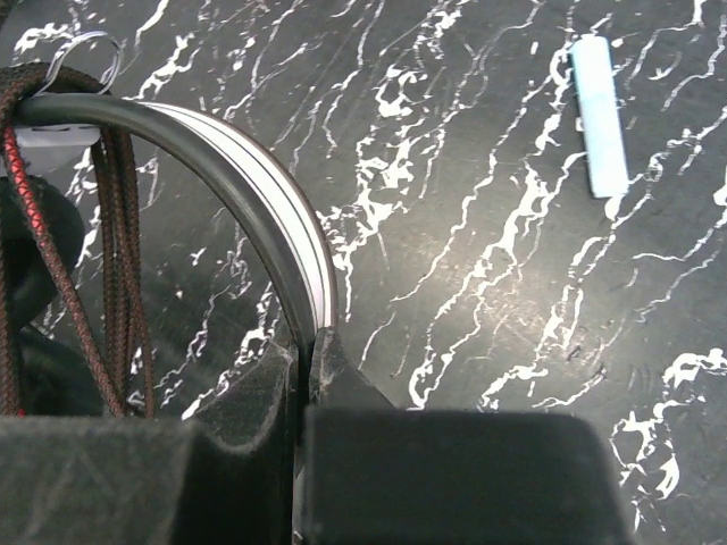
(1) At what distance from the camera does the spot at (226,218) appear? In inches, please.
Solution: Depth: 15.7 inches.
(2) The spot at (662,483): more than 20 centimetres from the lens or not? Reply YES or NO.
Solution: YES.
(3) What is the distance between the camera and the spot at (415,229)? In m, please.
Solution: 0.383 metres from the camera.
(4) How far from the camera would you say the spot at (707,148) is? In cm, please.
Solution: Close to 36.6 centimetres.
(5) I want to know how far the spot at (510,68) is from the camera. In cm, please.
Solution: Looks like 38.6 centimetres.
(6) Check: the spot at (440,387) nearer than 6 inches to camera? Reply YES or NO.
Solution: NO.
